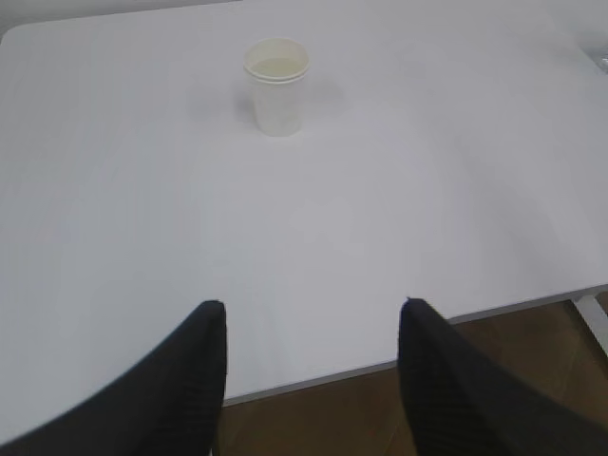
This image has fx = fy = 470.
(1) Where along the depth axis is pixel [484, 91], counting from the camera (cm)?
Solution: 58.5
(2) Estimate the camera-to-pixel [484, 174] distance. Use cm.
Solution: 49.8
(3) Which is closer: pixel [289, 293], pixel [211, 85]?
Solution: pixel [289, 293]
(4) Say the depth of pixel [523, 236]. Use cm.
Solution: 44.8
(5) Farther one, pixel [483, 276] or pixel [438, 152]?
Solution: pixel [438, 152]
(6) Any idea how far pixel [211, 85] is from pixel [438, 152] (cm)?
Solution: 29.2
